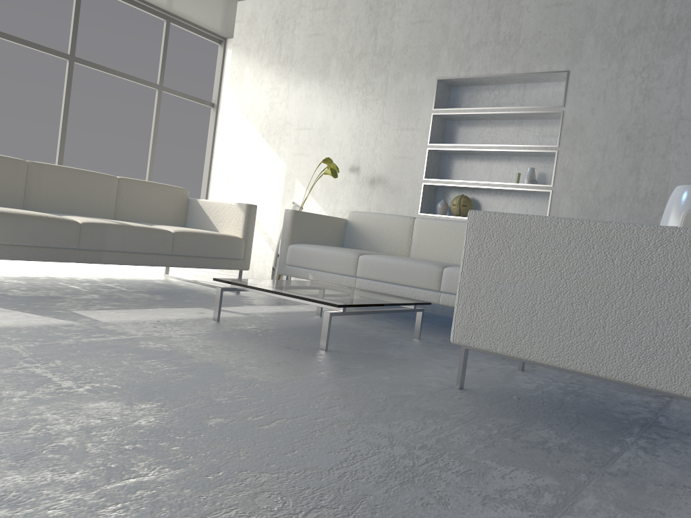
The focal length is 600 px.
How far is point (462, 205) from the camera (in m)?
4.202
